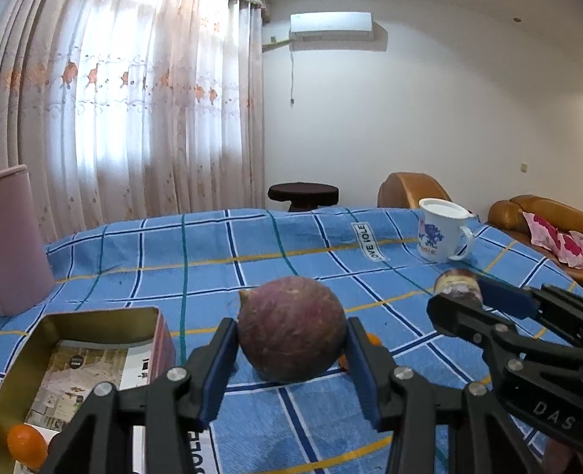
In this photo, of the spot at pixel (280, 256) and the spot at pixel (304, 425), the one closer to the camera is the spot at pixel (304, 425).
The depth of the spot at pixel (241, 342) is 103 millimeters.
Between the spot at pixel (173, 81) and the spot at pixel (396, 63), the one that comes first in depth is the spot at pixel (173, 81).
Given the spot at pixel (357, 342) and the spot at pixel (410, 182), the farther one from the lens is the spot at pixel (410, 182).
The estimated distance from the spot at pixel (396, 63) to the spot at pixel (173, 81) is 2050 millimeters.
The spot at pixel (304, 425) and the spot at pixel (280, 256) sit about 284 millimeters from each other.
